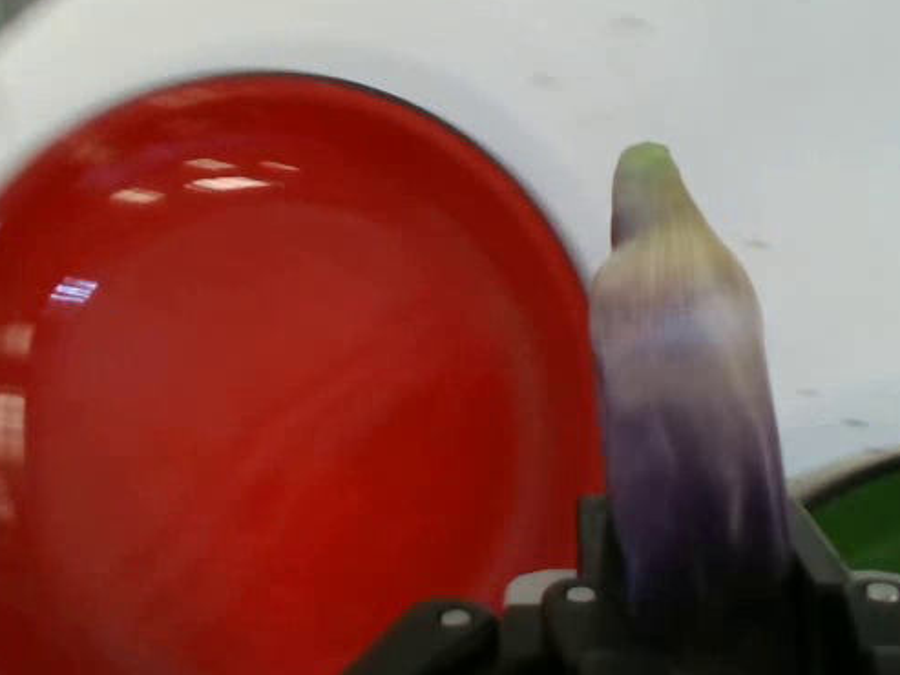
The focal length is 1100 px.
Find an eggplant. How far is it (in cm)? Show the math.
Pixel: (687, 420)
Edges: (604, 453), (776, 430)
Span in the image = √((776 − 604)² + (453 − 430)²) = 174 px
Actual span ≈ 2.4 cm
Depth = focal length × actual span / span in the image = 1100 × 2.4 / 174 = 15.2 cm
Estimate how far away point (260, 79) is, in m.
0.398
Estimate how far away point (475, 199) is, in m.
0.384
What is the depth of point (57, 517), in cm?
38.3
